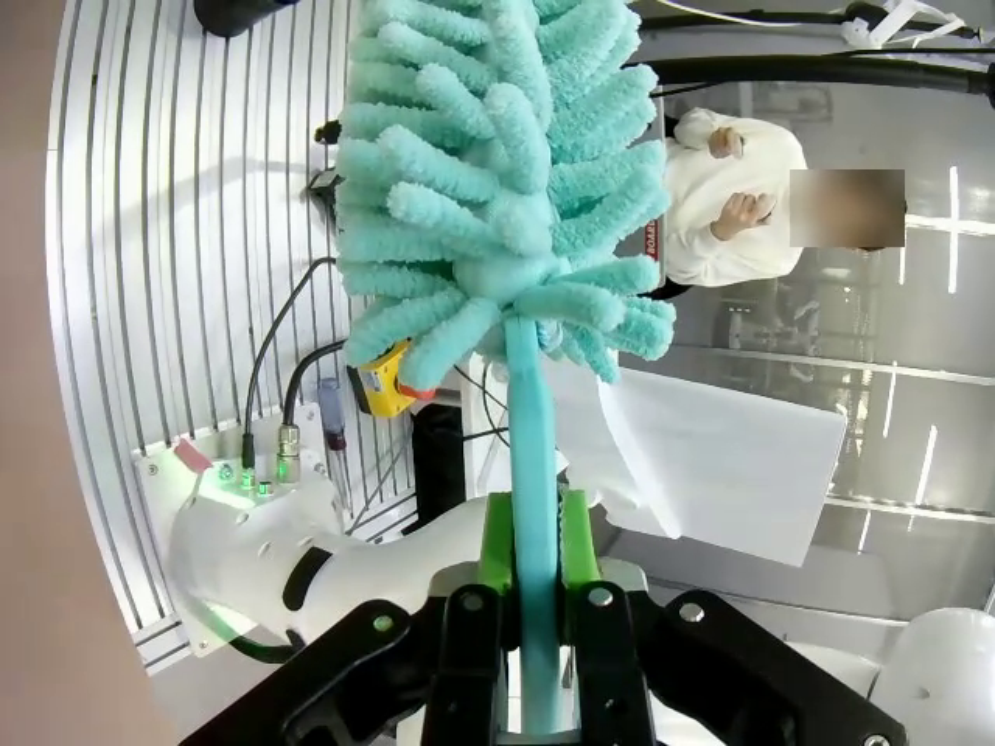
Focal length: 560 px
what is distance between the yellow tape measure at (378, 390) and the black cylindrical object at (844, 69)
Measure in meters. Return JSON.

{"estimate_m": 0.589}

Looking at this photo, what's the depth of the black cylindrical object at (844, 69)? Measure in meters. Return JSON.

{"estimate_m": 0.261}

